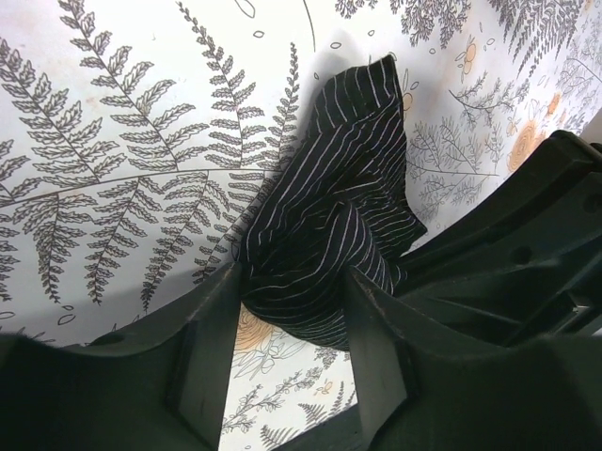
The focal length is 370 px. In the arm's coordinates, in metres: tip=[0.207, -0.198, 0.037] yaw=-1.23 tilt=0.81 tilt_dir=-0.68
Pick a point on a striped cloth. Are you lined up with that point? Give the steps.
Striped cloth: pixel (335, 213)
Spot straight below the gripper: (290, 273)
Offset right in the image ≈ 0.022 m
Offset up in the image ≈ 0.020 m
Image right, in the arm's axes = (cos(yaw), sin(yaw)) = (cos(-1.23), sin(-1.23)) = (0.334, -0.942)
Image up, in the arm's axes = (-sin(yaw), cos(yaw)) = (0.942, 0.334)
Move = offset right × image right + offset up × image up = 0.022 × (0.334, -0.942) + 0.020 × (0.942, 0.334) = (0.026, -0.014) m
Target = tip + move = (0.207, -0.198) + (0.026, -0.014) = (0.233, -0.212) m
Distance to move = √(0.026² + (-0.014)²) = 0.030 m
Lined up (within 0.02 m)? 0.030 ≥ 0.02, so no
